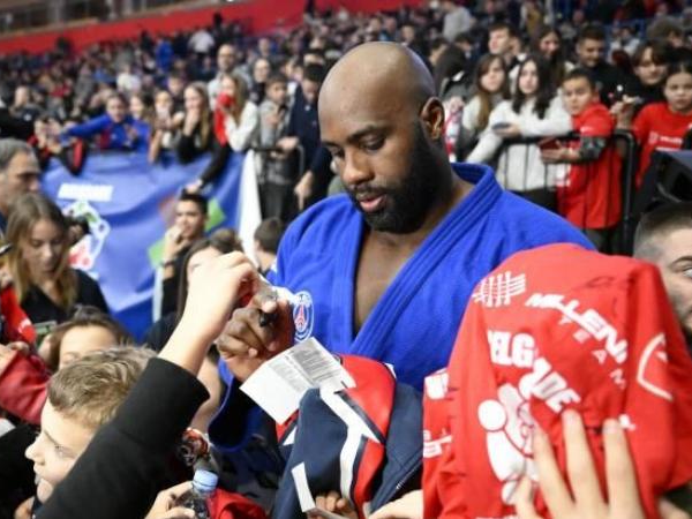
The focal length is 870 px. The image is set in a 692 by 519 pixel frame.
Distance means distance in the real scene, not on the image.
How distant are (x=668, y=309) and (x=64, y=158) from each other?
19.6 ft

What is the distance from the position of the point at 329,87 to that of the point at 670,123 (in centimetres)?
344

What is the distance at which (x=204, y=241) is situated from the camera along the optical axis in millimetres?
3955

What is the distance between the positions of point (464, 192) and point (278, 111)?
4.83 meters

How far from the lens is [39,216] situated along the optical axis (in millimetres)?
3484

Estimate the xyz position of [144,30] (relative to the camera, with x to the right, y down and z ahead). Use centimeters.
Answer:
(-506, -575, 2187)

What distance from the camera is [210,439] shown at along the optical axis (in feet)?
5.96

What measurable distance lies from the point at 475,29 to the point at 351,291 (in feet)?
32.5

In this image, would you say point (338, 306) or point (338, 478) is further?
point (338, 306)

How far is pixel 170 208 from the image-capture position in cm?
586

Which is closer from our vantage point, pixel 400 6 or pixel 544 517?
pixel 544 517

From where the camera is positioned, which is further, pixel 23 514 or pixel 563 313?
pixel 23 514

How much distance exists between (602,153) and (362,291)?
316cm

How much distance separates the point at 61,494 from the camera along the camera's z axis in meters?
1.20

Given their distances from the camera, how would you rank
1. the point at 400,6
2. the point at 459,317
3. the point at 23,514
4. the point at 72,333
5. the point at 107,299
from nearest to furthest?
1. the point at 459,317
2. the point at 23,514
3. the point at 72,333
4. the point at 107,299
5. the point at 400,6

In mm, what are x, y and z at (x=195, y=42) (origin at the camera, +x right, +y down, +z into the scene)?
(-3245, -4688, 18759)

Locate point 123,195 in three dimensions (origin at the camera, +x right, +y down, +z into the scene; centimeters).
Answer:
(-154, -44, 605)

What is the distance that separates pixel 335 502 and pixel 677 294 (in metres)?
0.90

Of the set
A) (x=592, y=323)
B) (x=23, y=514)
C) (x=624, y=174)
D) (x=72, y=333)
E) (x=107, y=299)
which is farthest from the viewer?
(x=107, y=299)

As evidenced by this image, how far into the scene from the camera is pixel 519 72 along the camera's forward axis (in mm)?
5207

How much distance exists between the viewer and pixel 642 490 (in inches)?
38.1

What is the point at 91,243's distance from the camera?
5.99 metres

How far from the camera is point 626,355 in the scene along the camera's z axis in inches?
37.8
